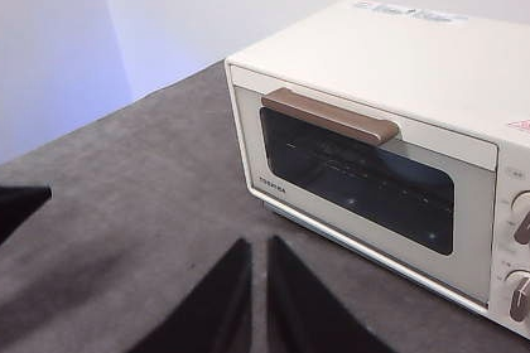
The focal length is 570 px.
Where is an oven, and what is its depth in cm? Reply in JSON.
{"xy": [434, 156], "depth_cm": 44.7}
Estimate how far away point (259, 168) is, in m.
0.639
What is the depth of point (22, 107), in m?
1.477
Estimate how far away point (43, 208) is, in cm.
75.1
